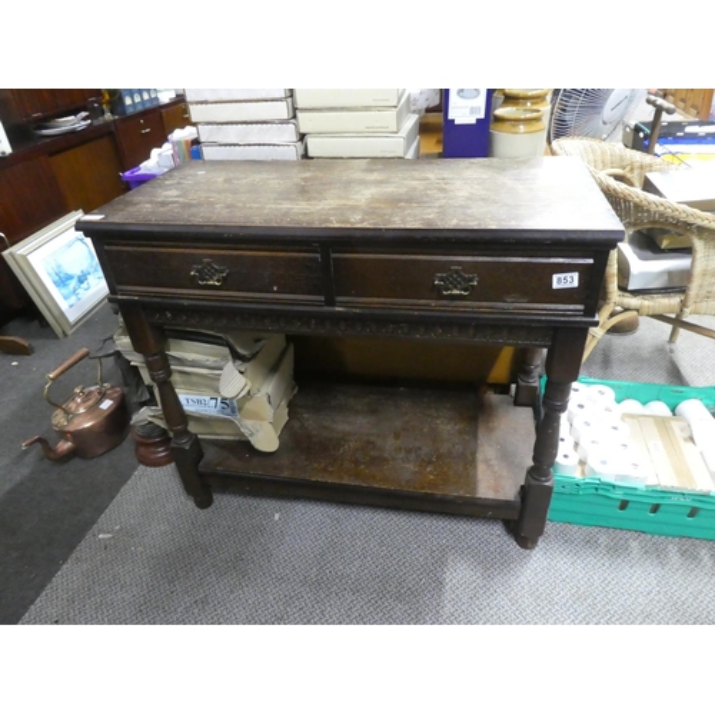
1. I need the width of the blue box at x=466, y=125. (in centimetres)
Close to 11.2 cm.
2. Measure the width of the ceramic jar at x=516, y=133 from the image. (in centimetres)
Something like 13.8 cm.
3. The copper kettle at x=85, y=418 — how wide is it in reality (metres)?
Maybe 0.298 m.
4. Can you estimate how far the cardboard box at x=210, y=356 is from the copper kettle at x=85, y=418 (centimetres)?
~58.1 cm
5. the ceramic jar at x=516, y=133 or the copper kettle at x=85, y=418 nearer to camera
Going with the ceramic jar.
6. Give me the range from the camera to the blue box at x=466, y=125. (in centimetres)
Depth: 181.7 cm.
